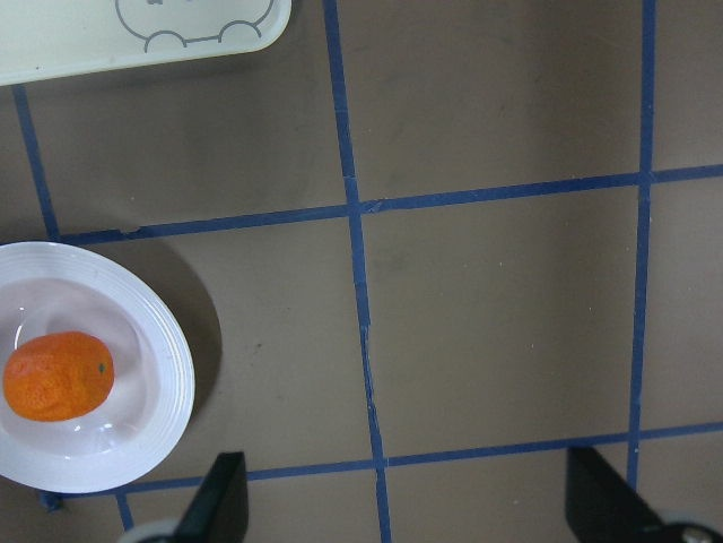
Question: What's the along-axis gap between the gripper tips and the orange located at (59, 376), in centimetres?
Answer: 23.2cm

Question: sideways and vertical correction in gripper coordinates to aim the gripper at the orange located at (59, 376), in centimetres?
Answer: 24.3cm left / 4.2cm down

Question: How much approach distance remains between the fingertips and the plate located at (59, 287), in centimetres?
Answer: 26.6cm

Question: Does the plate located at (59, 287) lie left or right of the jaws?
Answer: left

